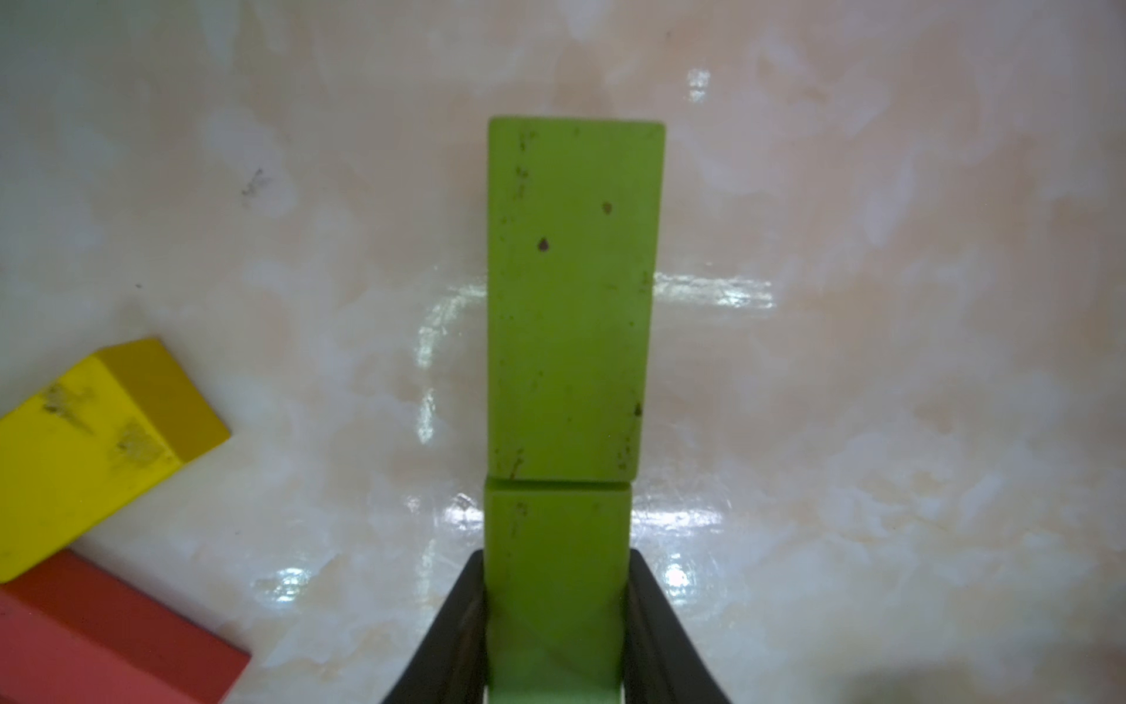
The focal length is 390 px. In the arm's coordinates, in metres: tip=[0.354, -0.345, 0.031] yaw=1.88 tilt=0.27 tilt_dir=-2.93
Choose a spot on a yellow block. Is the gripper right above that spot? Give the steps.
Yellow block: at (91, 452)
Spot straight below the gripper: (556, 567)
Offset right in the picture ≈ -0.108 m
Offset up in the picture ≈ 0.028 m
Picture right, in the arm's axes = (cos(yaw), sin(yaw)) = (cos(1.88), sin(1.88)) = (-0.304, 0.953)
Picture up, in the arm's axes = (-sin(yaw), cos(yaw)) = (-0.953, -0.304)
Move = offset right · picture right + offset up · picture up = -0.108 · (-0.304, 0.953) + 0.028 · (-0.953, -0.304) = (0.006, -0.111) m
Goal = tip + move = (0.354, -0.345) + (0.006, -0.111) = (0.360, -0.456) m
Length of the move = √(0.006² + (-0.111)²) = 0.111 m
Lined up (within 0.02 m)? 0.111 ≥ 0.02, so no
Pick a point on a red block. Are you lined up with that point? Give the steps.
Red block: at (109, 641)
Spot straight below the gripper: (556, 567)
Offset right in the picture ≈ -0.118 m
Offset up in the picture ≈ -0.023 m
Picture right, in the arm's axes = (cos(yaw), sin(yaw)) = (cos(1.88), sin(1.88)) = (-0.304, 0.953)
Picture up, in the arm's axes = (-sin(yaw), cos(yaw)) = (-0.953, -0.304)
Move = offset right · picture right + offset up · picture up = -0.118 · (-0.304, 0.953) + (-0.023) · (-0.953, -0.304) = (0.058, -0.105) m
Goal = tip + move = (0.354, -0.345) + (0.058, -0.105) = (0.412, -0.450) m
Length of the move = √(0.058² + (-0.105)²) = 0.120 m
Lined up (within 0.02 m)? 0.120 ≥ 0.02, so no
